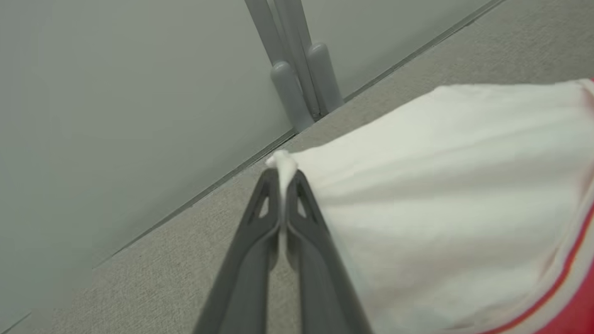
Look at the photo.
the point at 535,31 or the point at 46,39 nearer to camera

The point at 535,31

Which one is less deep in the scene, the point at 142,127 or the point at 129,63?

The point at 129,63

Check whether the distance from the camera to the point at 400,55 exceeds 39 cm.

Yes

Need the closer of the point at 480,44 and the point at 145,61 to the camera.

The point at 480,44

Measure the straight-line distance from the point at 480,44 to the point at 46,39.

~46.3 cm

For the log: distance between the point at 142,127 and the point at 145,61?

~11.0 cm

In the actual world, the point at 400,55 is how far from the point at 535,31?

~40.1 cm

